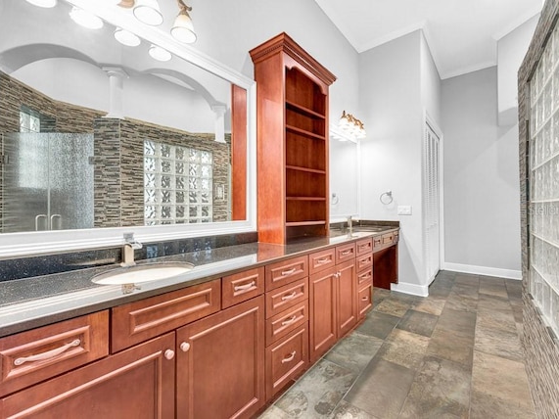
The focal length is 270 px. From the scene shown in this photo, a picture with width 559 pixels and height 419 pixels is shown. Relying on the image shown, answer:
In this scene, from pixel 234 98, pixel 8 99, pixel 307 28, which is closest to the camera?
pixel 8 99

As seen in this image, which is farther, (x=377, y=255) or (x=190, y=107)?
(x=377, y=255)

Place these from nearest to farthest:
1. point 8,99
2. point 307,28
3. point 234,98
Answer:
point 8,99 → point 234,98 → point 307,28

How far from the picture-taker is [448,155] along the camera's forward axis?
4756mm

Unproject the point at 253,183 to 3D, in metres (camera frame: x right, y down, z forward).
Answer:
(-0.22, -0.22, 2.22)

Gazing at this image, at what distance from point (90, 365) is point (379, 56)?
178 inches

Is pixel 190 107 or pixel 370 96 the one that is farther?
pixel 370 96

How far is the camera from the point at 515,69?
138 inches

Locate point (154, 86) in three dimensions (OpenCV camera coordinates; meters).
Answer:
(-0.76, -0.75, 1.60)

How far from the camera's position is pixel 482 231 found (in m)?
4.51

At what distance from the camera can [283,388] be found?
5.58 ft

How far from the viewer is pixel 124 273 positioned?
132 centimetres

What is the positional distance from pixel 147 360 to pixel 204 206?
1079 millimetres

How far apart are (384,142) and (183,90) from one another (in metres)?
2.92

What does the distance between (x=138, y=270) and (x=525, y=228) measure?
7.96 feet

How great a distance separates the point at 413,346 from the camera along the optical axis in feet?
7.41

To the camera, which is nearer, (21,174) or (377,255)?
(21,174)

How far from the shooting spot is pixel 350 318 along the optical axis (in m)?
2.38

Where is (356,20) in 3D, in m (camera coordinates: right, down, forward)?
(0.97, -2.40, 3.41)

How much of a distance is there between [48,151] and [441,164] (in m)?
5.27

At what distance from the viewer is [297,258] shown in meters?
1.72

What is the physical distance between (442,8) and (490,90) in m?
1.96

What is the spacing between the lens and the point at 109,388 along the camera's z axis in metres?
0.87
